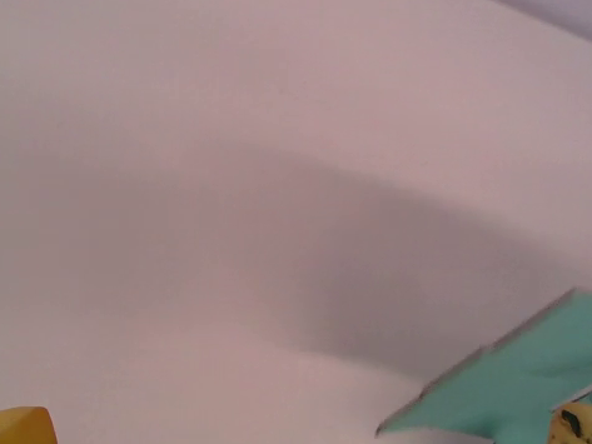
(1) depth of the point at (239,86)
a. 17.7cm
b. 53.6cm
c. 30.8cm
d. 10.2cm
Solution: c. 30.8cm
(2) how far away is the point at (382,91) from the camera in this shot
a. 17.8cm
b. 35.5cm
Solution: b. 35.5cm
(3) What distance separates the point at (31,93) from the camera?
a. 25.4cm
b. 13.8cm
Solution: a. 25.4cm
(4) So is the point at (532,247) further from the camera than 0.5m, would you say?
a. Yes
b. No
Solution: b. No
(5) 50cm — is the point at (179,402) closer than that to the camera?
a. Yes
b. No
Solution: a. Yes
